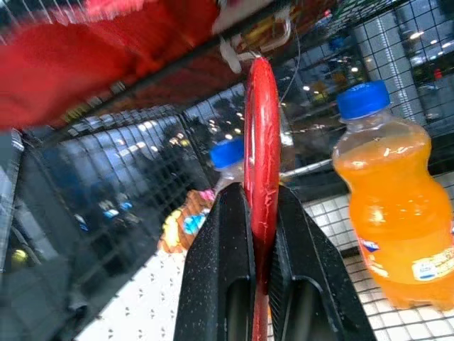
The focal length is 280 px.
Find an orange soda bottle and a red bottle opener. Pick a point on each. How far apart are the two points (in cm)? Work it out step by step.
Orange soda bottle: pixel (394, 206), depth ≈ 17.6 cm
Red bottle opener: pixel (261, 142), depth ≈ 6.8 cm
Gap across the image ≈ 10.1 cm
Depth gap = 17.6 - 6.8 = 10.8 cm
Total distance = √(gap across the image² + depth gap²) = √(10.1² + 10.8²) = 14.8 cm
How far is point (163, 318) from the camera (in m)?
0.326
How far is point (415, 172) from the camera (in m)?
0.165
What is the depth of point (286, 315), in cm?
6.3
